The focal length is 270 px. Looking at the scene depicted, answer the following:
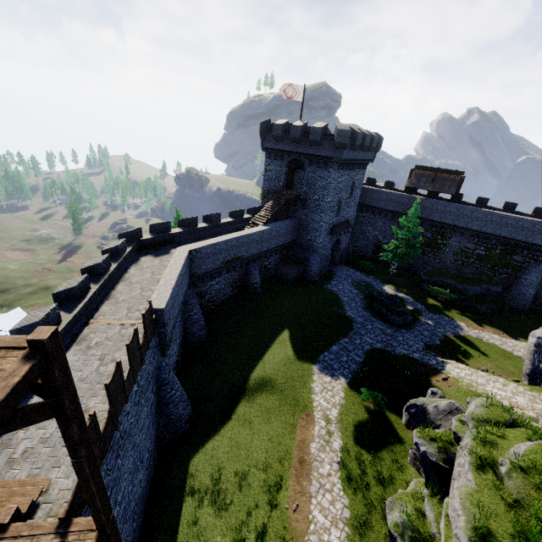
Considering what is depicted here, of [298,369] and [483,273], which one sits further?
[483,273]

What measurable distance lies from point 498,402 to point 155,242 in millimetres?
25476

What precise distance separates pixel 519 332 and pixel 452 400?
20.0 m

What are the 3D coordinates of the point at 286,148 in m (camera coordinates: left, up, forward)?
(-1.83, 14.26, 31.58)

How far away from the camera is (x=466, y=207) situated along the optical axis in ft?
112

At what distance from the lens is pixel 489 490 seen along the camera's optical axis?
32.8 ft

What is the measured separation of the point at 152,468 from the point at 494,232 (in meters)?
41.5

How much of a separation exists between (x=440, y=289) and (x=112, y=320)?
3378 cm

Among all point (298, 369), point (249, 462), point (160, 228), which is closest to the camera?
point (249, 462)

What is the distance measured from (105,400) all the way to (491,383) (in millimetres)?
21480

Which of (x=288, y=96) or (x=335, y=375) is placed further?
(x=288, y=96)

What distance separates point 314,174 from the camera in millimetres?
30844

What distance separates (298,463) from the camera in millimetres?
14906

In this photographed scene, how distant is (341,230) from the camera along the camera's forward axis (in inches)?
1401

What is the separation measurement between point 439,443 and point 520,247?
3056 cm

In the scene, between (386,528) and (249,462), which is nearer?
(386,528)

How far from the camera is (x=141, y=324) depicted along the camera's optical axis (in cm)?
1454

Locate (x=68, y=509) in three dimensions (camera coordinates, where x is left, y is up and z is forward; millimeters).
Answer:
(5075, -5965, 6781)

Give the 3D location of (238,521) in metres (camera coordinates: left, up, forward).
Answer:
(1.57, -12.01, 13.01)

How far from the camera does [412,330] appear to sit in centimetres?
2580

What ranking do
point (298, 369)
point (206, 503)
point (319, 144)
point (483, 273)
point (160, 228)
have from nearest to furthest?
point (206, 503), point (298, 369), point (160, 228), point (319, 144), point (483, 273)

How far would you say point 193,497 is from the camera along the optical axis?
46.5 ft

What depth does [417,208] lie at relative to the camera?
3114 cm
